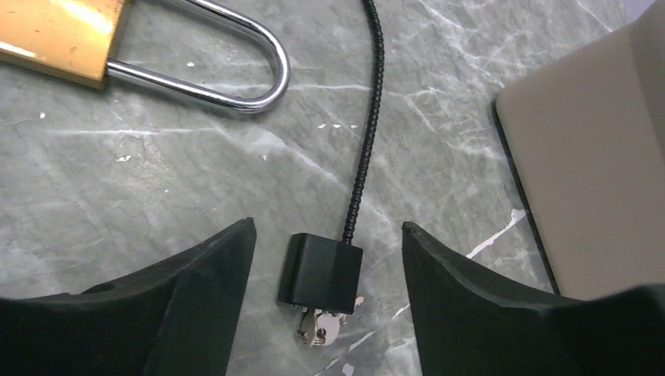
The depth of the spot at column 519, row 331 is 50mm.
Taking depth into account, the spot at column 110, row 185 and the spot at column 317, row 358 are 119mm apart.
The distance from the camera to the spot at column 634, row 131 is 173mm.
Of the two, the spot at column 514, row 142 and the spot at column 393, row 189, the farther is the spot at column 514, row 142.
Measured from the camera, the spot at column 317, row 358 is 164mm away.
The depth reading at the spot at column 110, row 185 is 132mm.
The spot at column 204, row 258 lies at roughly 97mm from the camera.
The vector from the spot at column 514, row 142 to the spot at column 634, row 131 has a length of 69mm.
